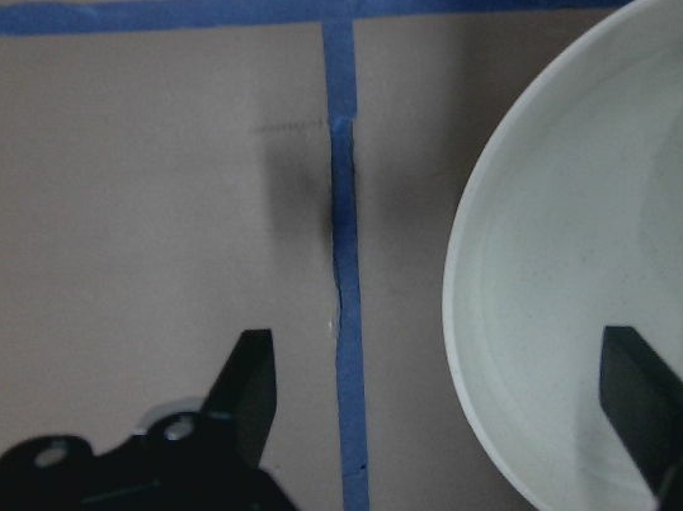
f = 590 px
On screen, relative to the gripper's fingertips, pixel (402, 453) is lower.
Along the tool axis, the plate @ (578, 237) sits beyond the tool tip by 5.7 cm.
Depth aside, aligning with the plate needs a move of 5.2 cm right and 1.6 cm up.
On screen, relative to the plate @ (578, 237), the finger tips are lower.
